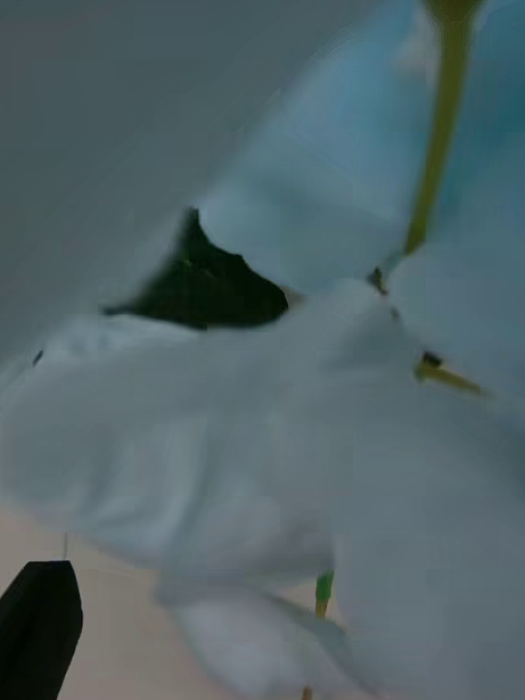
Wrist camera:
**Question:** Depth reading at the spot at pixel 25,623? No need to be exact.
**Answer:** 0.08m

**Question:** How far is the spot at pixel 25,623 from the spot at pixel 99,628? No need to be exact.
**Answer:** 0.10m

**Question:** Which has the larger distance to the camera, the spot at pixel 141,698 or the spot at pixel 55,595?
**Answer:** The spot at pixel 141,698

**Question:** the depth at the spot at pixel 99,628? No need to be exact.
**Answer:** 0.16m

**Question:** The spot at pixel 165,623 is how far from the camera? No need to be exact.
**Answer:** 0.15m

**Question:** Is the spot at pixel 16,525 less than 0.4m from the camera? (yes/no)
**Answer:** Yes

